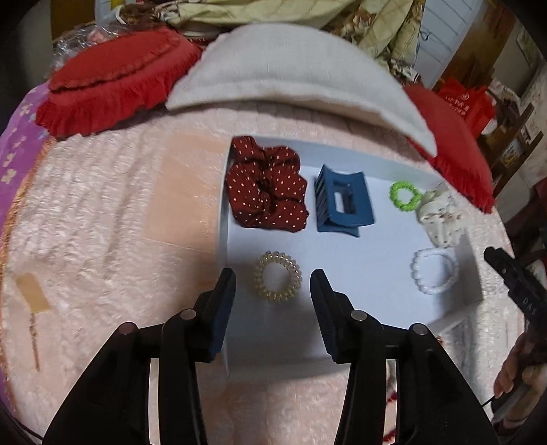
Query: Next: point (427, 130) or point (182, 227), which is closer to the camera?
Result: It's point (182, 227).
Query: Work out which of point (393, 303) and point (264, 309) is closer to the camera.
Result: Point (264, 309), I think.
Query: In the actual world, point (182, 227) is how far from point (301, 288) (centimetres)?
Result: Close to 11.3 cm.
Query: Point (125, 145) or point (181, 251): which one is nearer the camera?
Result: Point (181, 251) is closest.
